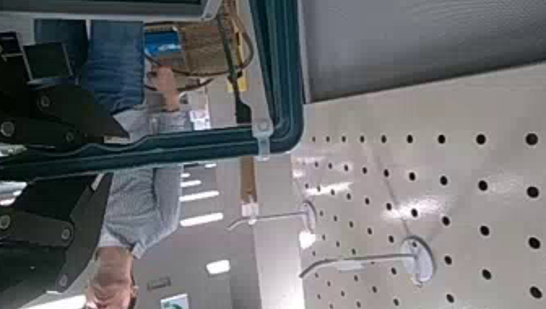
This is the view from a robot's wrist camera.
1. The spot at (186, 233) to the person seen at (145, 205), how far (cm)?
214.7 cm.
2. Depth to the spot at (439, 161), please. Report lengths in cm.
24.5 cm.
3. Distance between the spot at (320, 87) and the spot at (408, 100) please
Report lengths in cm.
17.7 cm.
